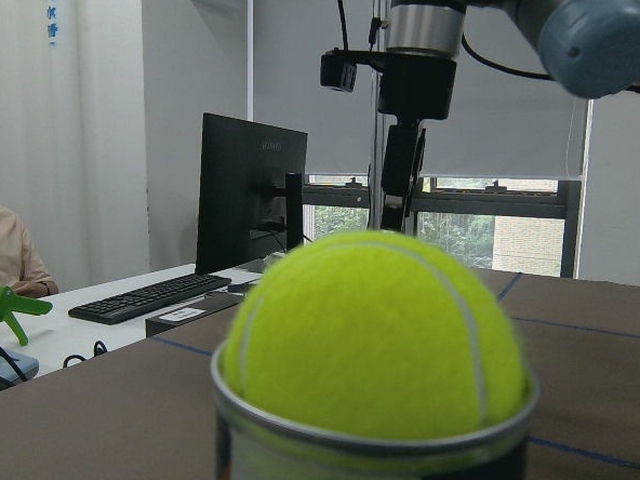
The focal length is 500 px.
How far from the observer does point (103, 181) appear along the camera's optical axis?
7.825ft

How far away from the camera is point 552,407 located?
54.2 cm

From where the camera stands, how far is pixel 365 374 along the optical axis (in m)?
0.10

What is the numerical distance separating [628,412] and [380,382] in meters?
0.56

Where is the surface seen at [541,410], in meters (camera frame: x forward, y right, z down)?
(0.534, 0.237, 0.183)

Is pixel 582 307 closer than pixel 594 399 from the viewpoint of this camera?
No

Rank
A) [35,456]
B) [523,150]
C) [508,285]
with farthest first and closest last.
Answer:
[523,150] > [508,285] > [35,456]

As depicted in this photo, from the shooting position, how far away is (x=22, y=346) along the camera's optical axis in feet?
3.17

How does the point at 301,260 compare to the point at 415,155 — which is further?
the point at 415,155

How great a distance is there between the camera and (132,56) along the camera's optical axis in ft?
7.29

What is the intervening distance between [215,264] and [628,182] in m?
1.86

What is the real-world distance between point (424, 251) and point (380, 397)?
3.5cm

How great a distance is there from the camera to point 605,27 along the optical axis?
1.187 feet

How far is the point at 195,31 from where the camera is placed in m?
2.48

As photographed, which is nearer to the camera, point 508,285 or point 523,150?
point 508,285

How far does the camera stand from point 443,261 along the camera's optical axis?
11.3 cm

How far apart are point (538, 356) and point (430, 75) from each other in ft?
1.41

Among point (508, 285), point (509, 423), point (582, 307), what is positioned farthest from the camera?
point (508, 285)

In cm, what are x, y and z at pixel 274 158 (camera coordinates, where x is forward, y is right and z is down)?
(122.6, -11.2, -19.9)

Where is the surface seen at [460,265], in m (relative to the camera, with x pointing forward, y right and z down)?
(0.116, 0.032, 0.006)

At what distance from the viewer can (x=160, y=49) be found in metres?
2.29

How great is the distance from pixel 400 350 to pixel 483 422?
21 mm

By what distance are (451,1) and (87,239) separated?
7.822 ft
